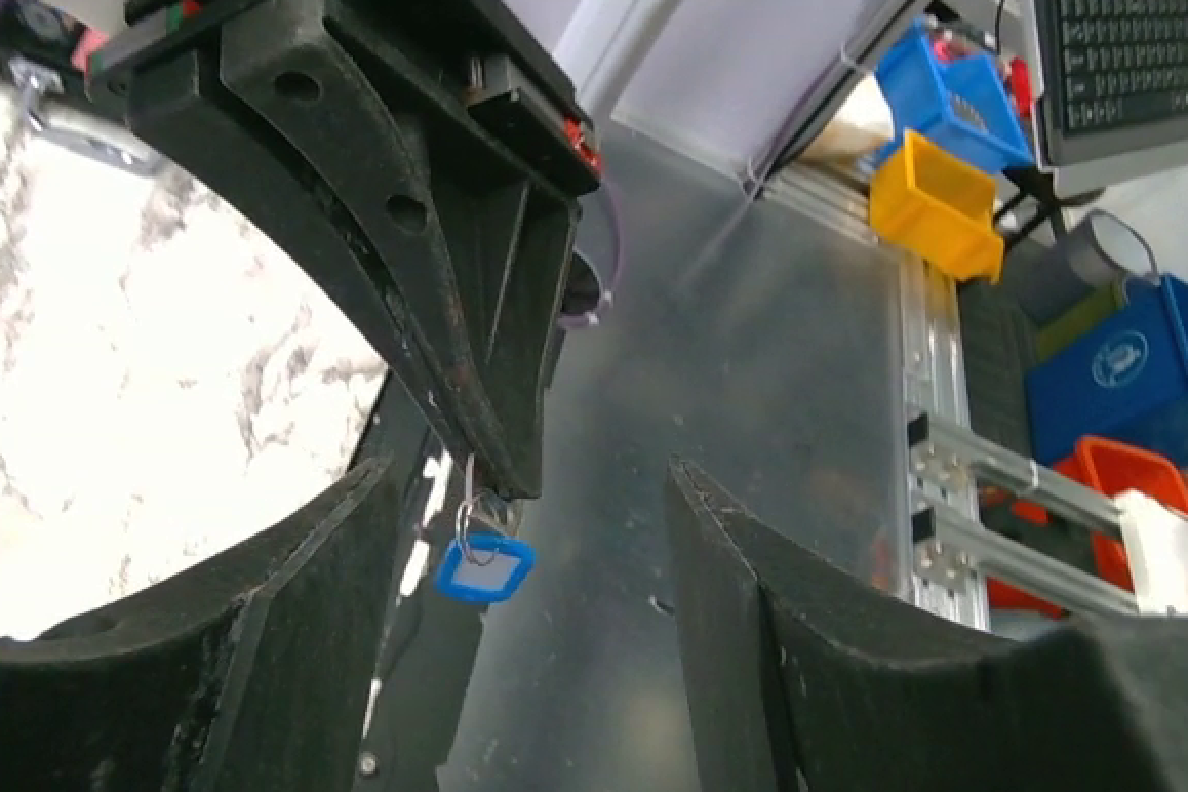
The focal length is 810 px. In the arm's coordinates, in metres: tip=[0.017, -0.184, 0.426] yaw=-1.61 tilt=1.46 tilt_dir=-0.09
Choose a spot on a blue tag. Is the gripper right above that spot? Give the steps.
Blue tag: at (481, 569)
Where the gripper would land: (286, 765)
Gap right in the picture: about 0.012 m
Gap up in the picture: about 0.008 m
Picture right, in the arm's axes = (cos(yaw), sin(yaw)) = (cos(-1.61), sin(-1.61)) = (-0.039, -0.999)
Picture up, in the arm's axes = (-sin(yaw), cos(yaw)) = (0.999, -0.039)
Move = gap right * picture right + gap up * picture up = 0.012 * (-0.039, -0.999) + 0.008 * (0.999, -0.039) = (0.008, -0.012) m
New position = tip + move = (0.017, -0.184) + (0.008, -0.012) = (0.025, -0.196) m
Length of the move = sqrt(0.008^2 + (-0.012)^2) = 0.014 m
Lined up (within 0.02 m)? 0.014 < 0.02, so yes
